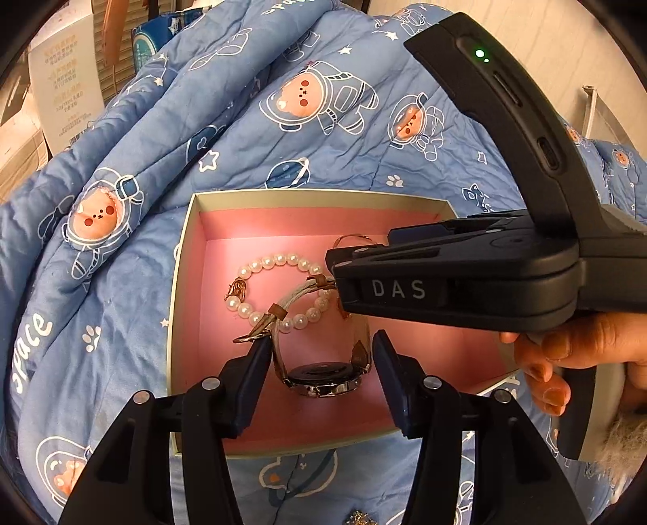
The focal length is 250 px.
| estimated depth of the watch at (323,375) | 110 mm |
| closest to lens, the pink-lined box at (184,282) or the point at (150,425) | The point at (150,425) |
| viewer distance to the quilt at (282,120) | 188 mm |
